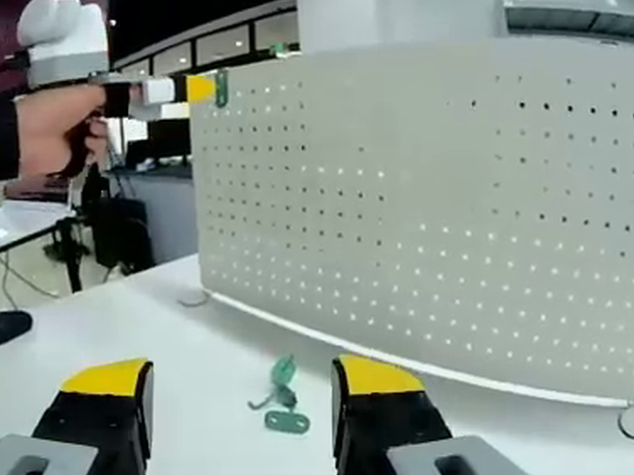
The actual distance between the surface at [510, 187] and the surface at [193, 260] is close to 657 millimeters.
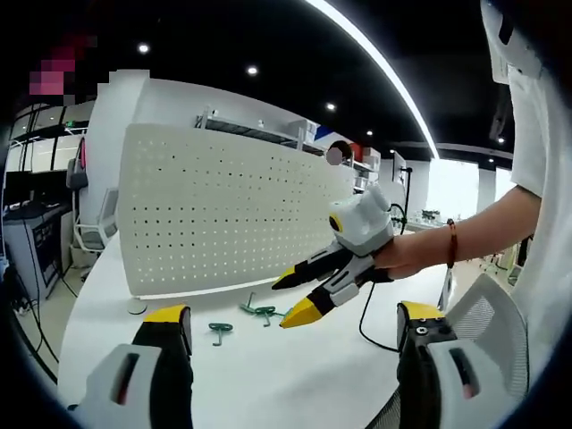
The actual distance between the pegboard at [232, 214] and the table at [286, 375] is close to 341 millimeters.
